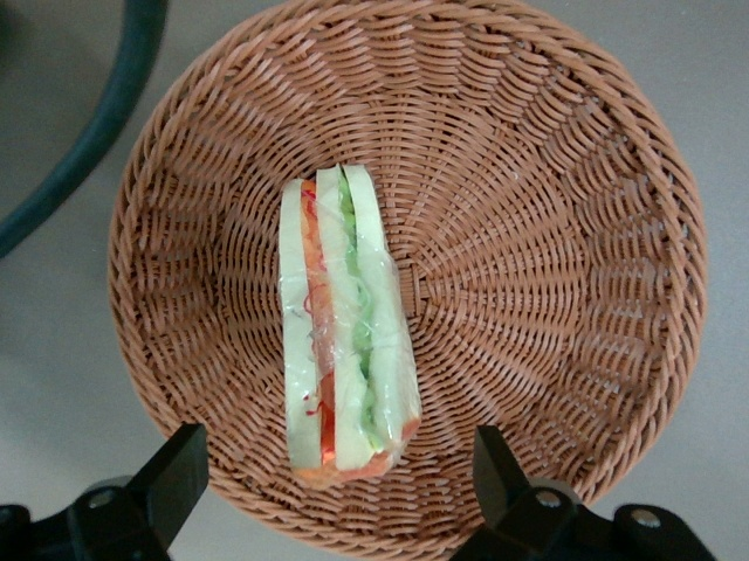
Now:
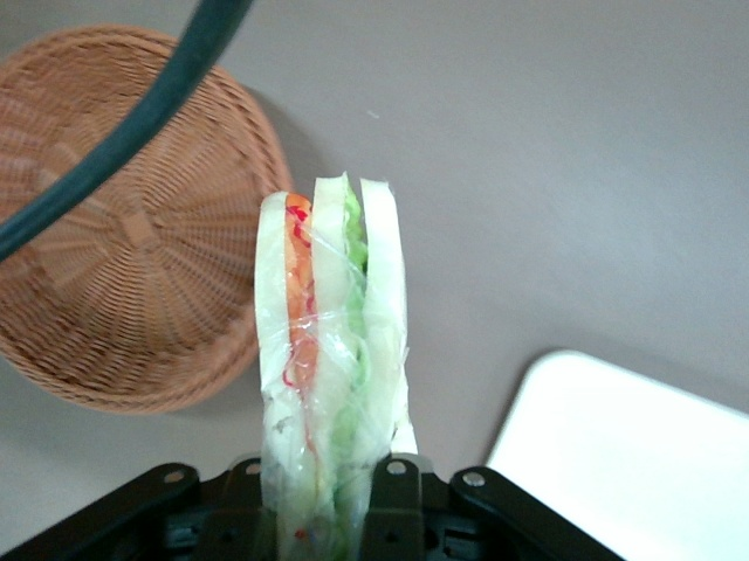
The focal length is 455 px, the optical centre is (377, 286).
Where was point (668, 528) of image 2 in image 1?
out of view
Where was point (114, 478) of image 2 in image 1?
out of view
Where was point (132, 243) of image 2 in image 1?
hidden
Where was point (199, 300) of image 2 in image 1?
[445, 407]
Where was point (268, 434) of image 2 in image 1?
moved
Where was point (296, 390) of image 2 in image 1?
moved
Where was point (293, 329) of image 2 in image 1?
moved
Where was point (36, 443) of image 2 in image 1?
hidden
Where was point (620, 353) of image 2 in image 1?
out of view
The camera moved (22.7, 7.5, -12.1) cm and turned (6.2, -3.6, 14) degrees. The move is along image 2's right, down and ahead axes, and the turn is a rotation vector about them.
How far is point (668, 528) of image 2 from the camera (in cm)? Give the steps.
Match in image 1: out of view, so can't triangulate
Depth by eye ≈ 36.8 cm
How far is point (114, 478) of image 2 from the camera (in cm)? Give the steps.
Match in image 1: out of view, so can't triangulate
Depth by eye ≈ 43.2 cm
